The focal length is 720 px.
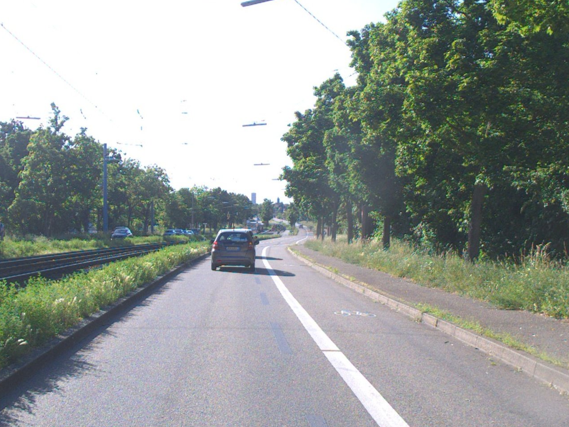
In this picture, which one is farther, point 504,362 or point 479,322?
point 479,322

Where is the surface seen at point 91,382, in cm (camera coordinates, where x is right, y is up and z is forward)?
(-190, -159, 701)

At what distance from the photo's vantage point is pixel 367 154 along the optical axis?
30573mm

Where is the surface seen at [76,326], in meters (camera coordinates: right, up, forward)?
(-2.86, -1.48, 9.75)

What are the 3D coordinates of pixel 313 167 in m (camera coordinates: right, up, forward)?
(1.69, 2.63, 43.26)

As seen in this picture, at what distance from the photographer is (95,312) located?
1136cm

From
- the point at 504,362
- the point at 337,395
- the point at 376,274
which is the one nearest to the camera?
the point at 337,395

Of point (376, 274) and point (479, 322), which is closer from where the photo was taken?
point (479, 322)

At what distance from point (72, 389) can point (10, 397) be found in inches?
23.3

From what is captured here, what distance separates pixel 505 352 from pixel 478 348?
0.71 metres

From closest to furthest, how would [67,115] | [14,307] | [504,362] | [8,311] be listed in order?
[8,311]
[14,307]
[504,362]
[67,115]

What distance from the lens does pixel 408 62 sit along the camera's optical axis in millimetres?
19420

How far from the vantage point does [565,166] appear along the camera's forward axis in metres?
23.5

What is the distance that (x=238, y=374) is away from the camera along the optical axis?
7.47 m

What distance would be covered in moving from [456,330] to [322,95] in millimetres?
35093

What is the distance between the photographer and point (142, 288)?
16304 mm

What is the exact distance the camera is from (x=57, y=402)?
6215 millimetres

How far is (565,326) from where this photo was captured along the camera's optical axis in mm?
11053

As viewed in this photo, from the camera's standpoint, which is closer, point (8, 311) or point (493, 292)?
point (8, 311)

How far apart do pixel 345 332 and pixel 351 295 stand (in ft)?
22.4

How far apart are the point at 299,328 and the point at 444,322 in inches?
104

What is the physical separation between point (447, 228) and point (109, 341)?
102ft

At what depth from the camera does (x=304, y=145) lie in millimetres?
41011
